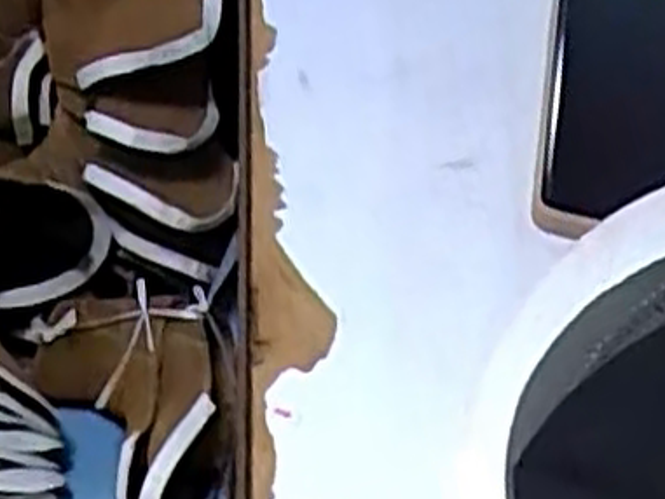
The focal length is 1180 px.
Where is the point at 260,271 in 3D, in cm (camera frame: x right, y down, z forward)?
(-2.6, 0.8, 43.5)

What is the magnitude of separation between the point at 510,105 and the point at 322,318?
0.428 ft

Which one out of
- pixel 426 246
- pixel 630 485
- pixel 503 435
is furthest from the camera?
pixel 426 246

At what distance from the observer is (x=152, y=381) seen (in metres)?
1.220

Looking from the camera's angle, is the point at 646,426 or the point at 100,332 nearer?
the point at 646,426

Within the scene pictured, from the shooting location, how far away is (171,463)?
1109 millimetres

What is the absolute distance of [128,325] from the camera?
4.068ft

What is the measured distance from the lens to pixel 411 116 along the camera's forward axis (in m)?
0.481

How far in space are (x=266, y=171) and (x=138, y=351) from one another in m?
0.785

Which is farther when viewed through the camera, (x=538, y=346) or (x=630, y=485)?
(x=538, y=346)

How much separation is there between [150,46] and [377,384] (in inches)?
30.94

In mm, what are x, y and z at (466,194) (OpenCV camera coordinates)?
(53, -22, 467)

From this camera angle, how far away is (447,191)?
1.529 ft

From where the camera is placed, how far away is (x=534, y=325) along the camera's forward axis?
39.0 cm

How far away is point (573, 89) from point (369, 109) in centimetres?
9.4

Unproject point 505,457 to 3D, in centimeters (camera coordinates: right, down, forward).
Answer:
(5.4, 6.5, 37.4)

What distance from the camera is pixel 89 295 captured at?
4.335 feet

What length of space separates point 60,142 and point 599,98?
2.914 feet

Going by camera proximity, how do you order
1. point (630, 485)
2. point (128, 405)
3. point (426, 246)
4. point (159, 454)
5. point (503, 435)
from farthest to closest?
point (128, 405) → point (159, 454) → point (426, 246) → point (503, 435) → point (630, 485)

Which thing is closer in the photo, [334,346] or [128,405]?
[334,346]

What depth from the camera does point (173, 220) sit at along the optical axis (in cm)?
124.3

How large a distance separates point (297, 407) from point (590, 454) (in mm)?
96

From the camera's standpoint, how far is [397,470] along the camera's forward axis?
1.249 feet
